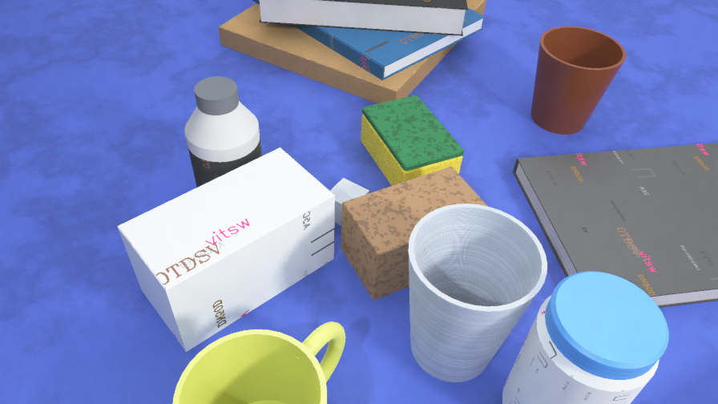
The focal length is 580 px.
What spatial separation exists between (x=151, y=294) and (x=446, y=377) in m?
0.205

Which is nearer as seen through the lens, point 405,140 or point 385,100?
point 405,140

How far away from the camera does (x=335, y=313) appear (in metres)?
0.416

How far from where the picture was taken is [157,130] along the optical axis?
554 mm

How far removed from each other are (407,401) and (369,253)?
0.329 ft

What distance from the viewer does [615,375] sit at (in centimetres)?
27.8

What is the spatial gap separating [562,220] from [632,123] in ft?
0.643

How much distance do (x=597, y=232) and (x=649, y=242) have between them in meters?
0.040

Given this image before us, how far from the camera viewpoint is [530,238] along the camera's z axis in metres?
0.341

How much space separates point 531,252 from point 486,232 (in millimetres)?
34

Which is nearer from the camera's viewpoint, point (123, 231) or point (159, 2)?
point (123, 231)

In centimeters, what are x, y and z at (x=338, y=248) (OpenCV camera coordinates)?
(-1.6, 3.7, 45.9)

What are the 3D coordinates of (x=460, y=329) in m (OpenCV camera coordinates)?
(0.057, 0.072, 0.323)

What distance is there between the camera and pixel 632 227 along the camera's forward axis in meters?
0.465

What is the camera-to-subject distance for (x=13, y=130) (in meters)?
0.545

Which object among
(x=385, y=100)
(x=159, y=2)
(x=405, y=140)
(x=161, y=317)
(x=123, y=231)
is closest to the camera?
(x=123, y=231)

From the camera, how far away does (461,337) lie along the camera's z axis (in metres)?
0.330

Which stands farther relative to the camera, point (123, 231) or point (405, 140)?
point (405, 140)

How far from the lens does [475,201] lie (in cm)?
42.6

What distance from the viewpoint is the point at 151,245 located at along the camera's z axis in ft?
1.187

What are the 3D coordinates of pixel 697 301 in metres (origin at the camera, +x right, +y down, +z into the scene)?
(0.256, 0.075, 0.436)

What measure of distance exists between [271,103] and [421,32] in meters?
0.181

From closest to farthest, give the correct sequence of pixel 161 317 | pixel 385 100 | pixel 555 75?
pixel 161 317 → pixel 555 75 → pixel 385 100
